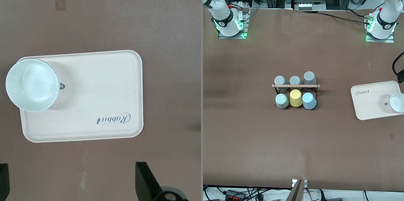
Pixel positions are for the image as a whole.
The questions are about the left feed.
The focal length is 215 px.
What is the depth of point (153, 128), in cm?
54.9
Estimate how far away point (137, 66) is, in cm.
51.9
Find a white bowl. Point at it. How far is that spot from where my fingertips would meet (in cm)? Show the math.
Where the fingertips would meet: at (73, 166), depth: about 16.4 cm
White bowl: at (32, 85), depth: about 52.1 cm
Forward = object depth - fingertip depth = 52.1 - 16.4 = 35.7 cm
Right of the fingertips: about -12.1 cm
Down from the fingertips: about -6.2 cm
Total distance = sqrt(forward^2 + right^2 + down^2) = sqrt(35.7^2 + (-12.1)^2 + (-6.2)^2) = 38.2 cm
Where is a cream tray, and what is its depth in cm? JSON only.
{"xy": [96, 111], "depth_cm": 54.2}
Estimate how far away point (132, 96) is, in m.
0.533
